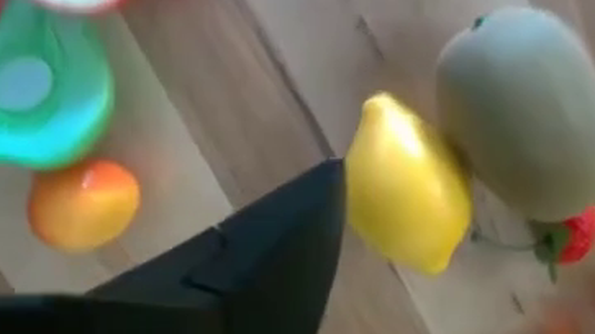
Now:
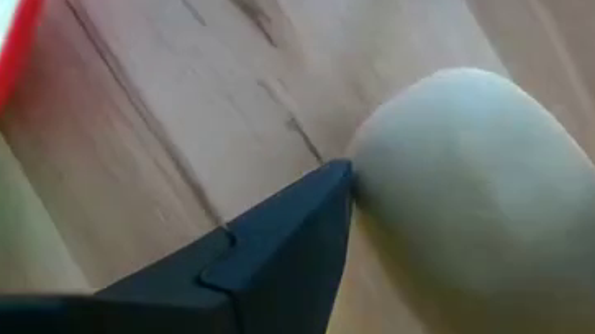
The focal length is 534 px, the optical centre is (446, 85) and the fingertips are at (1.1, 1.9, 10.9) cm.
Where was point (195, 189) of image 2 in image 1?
[282, 69]
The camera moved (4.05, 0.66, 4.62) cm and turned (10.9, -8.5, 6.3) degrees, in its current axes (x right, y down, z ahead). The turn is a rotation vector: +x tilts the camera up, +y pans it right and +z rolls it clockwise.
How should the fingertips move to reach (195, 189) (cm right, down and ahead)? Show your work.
Same point in image 1: (282, 69)
Lens distortion: small
Without the rotation = (282, 69) rotated by (-10.9, 8.5, -6.3) degrees = (369, 184)
Shift in x = 369 - 195 = 174 px
Pixels from centre = 369 - 446 = -77 px
Depth = (focal length * move right - pixels from centre * move ahead) / shift = (534 * 4.05 - (-77) * 4.62) / 174 = (2162.7 - (-355.74)) / 174 = 2518.44 / 174 = 14.5 cm
Right of the camera = (x - centre x) * depth / focal length = (195 - 446) * 14.5 / 534 = -6.8 cm
Down from the camera = (y - centre y) * depth / focal length = (189 - 85) * 14.5 / 534 = 2.8 cm
Offset = (right, down, depth) - fingertips = (-6.8, 2.8, 14.5) - (1.1, 1.9, 10.9) = (-7.9, 0.9, 3.6) cm
Between the fingers? no
